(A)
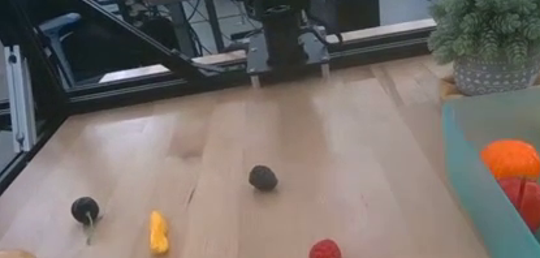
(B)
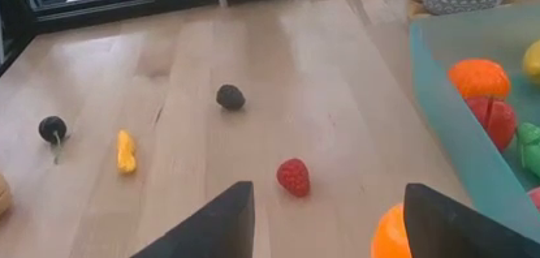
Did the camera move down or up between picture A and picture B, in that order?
down

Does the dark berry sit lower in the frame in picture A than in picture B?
yes

